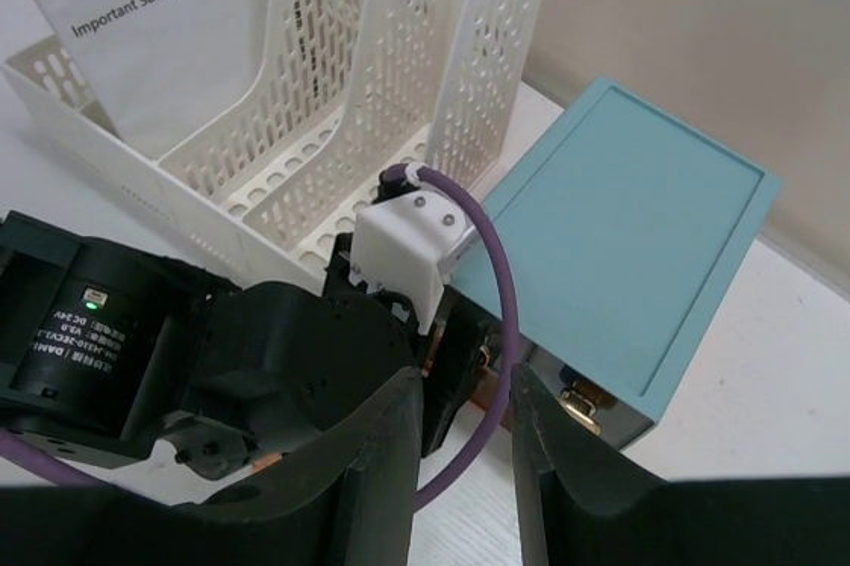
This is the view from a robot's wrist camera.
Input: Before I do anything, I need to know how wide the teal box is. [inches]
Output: 6
